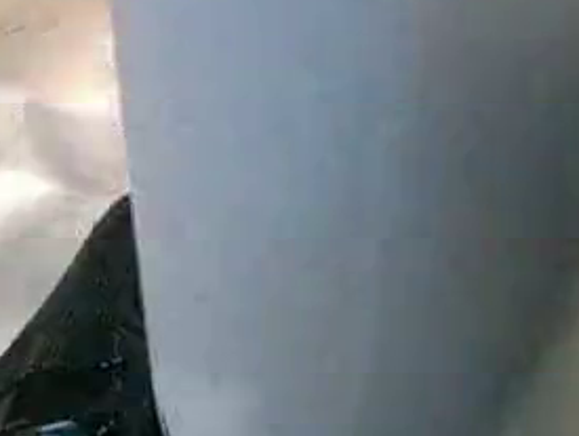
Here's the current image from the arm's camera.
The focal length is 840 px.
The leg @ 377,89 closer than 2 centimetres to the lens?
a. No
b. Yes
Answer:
a.
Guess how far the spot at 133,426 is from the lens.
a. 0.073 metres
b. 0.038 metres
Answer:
a.
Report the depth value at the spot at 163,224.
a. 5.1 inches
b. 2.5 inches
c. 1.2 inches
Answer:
b.
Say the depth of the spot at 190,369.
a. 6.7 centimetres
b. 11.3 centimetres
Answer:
a.
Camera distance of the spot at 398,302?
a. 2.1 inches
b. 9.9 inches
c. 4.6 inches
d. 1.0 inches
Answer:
a.
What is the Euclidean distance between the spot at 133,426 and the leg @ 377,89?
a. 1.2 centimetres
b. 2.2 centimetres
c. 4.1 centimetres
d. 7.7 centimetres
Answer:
c.
